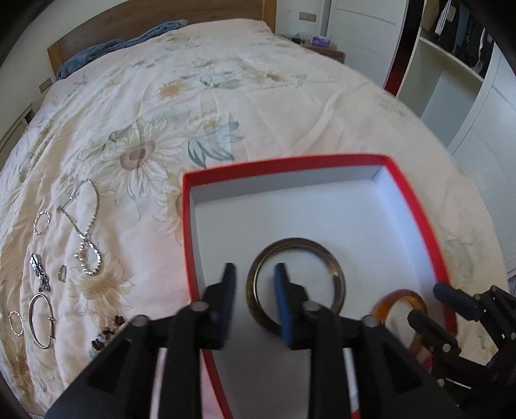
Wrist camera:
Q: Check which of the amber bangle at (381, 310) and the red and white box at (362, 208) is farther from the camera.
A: the red and white box
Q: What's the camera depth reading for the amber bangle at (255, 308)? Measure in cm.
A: about 13 cm
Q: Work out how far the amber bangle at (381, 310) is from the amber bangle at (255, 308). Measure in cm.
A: about 11 cm
